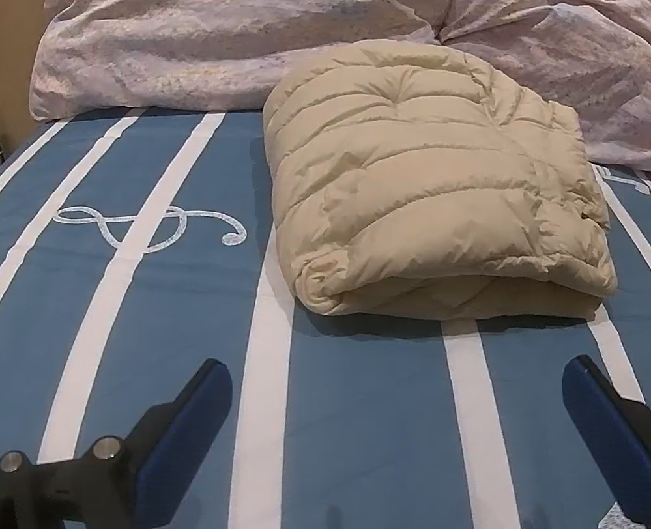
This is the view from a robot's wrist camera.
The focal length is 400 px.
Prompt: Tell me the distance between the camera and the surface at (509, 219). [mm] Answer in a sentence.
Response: Along the camera's viewing axis, the surface at (509, 219) is 231 millimeters out.

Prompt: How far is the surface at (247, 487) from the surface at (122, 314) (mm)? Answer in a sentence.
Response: The surface at (247, 487) and the surface at (122, 314) are 154 millimeters apart.

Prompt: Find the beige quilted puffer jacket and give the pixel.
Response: (433, 191)

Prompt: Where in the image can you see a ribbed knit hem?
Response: I'd need a view that shows the ribbed knit hem, and this one doesn't.

